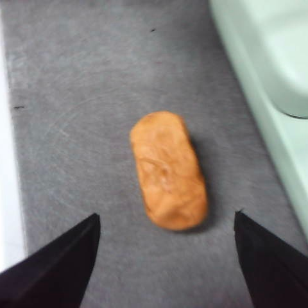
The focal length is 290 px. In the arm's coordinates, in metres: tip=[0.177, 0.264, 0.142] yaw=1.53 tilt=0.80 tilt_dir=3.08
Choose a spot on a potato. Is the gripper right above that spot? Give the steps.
Potato: pixel (169, 171)
Where the gripper would land: (161, 252)
Error right in the image ≈ 0.003 m
Error up in the image ≈ 0.050 m
Image right, in the arm's axes = (cos(yaw), sin(yaw)) = (cos(1.53), sin(1.53)) = (0.041, 0.999)
Image up, in the arm's axes = (-sin(yaw), cos(yaw)) = (-0.999, 0.041)
Move = error right · image right + error up · image up = 0.003 · (0.041, 0.999) + 0.050 · (-0.999, 0.041) = (-0.050, 0.005) m
New position = tip + move = (0.177, 0.264) + (-0.050, 0.005) = (0.127, 0.269) m
Distance to move = √((-0.050)² + 0.005²) = 0.050 m
Lined up (within 0.02 m)? 0.050 ≥ 0.02, so no
